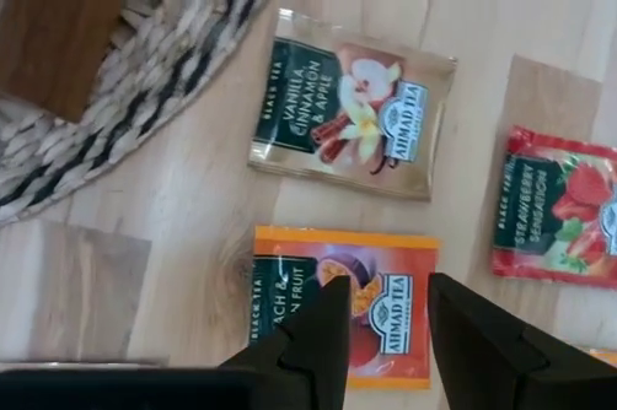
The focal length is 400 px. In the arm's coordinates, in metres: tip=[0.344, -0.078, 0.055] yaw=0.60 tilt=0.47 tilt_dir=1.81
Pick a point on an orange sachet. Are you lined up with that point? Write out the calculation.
Orange sachet: at (393, 314)
Spot straight below the gripper: (357, 282)
Gap right in the picture ≈ 0.016 m
Gap up in the picture ≈ -0.014 m
Picture right, in the arm's axes = (cos(yaw), sin(yaw)) = (cos(0.60), sin(0.60)) = (0.825, 0.565)
Picture up, in the arm's axes = (-sin(yaw), cos(yaw)) = (-0.565, 0.825)
Move = gap right × picture right + gap up × picture up = 0.016 × (0.825, 0.565) + (-0.014) × (-0.565, 0.825) = (0.021, -0.003) m
New position = tip + move = (0.344, -0.078) + (0.021, -0.003) = (0.365, -0.081) m
Length of the move = √(0.021² + (-0.003)²) = 0.021 m
Lined up (within 0.02 m)? 0.021 ≥ 0.02, so no
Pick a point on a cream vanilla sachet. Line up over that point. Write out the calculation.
Cream vanilla sachet: at (352, 103)
Spot straight below the gripper: (357, 282)
Gap right in the picture ≈ -0.003 m
Gap up in the picture ≈ 0.074 m
Picture right, in the arm's axes = (cos(yaw), sin(yaw)) = (cos(0.60), sin(0.60)) = (0.825, 0.565)
Picture up, in the arm's axes = (-sin(yaw), cos(yaw)) = (-0.565, 0.825)
Move = gap right × picture right + gap up × picture up = -0.003 × (0.825, 0.565) + 0.074 × (-0.565, 0.825) = (-0.044, 0.059) m
New position = tip + move = (0.344, -0.078) + (-0.044, 0.059) = (0.300, -0.019) m
Length of the move = √((-0.044)² + 0.059²) = 0.074 m
Lined up to begin with (within 0.02 m)? 0.074 ≥ 0.02, so no
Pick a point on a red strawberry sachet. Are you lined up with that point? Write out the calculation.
Red strawberry sachet: at (574, 209)
Spot straight below the gripper: (357, 282)
Gap right in the picture ≈ 0.100 m
Gap up in the picture ≈ 0.032 m
Picture right, in the arm's axes = (cos(yaw), sin(yaw)) = (cos(0.60), sin(0.60)) = (0.825, 0.565)
Picture up, in the arm's axes = (-sin(yaw), cos(yaw)) = (-0.565, 0.825)
Move = gap right × picture right + gap up × picture up = 0.100 × (0.825, 0.565) + 0.032 × (-0.565, 0.825) = (0.064, 0.083) m
New position = tip + move = (0.344, -0.078) + (0.064, 0.083) = (0.408, 0.005) m
Length of the move = √(0.064² + 0.083²) = 0.105 m
Lined up (within 0.02 m)? 0.105 ≥ 0.02, so no
